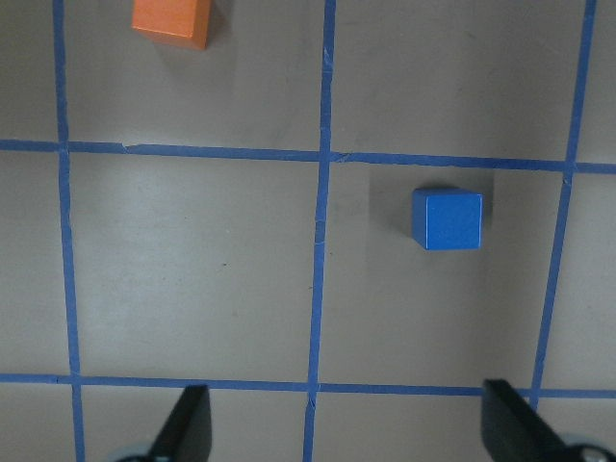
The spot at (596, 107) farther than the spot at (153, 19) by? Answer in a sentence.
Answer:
Depth-wise, the spot at (596, 107) exceeds the spot at (153, 19) by 0.068 m.
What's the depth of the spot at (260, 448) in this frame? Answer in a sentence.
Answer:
From where the picture was taken, the spot at (260, 448) is about 0.481 m away.
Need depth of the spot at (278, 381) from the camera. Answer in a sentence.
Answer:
Looking through the camera, the spot at (278, 381) is about 0.467 m away.
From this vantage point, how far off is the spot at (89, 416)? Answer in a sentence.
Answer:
The distance between the lens and the spot at (89, 416) is 0.470 m.
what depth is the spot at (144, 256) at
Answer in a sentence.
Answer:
From where the picture was taken, the spot at (144, 256) is about 0.439 m away.
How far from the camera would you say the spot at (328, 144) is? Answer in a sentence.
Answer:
The spot at (328, 144) is at a depth of 0.424 m.
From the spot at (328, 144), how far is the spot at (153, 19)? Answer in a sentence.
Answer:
The distance from the spot at (328, 144) to the spot at (153, 19) is 0.181 m.
